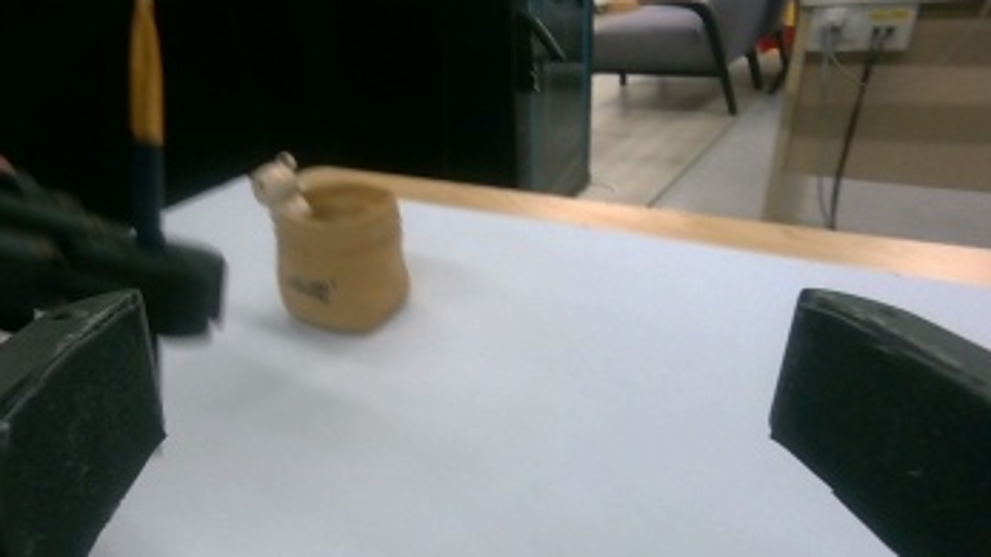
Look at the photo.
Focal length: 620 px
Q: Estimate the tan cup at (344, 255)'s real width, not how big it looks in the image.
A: My estimate is 77 millimeters.
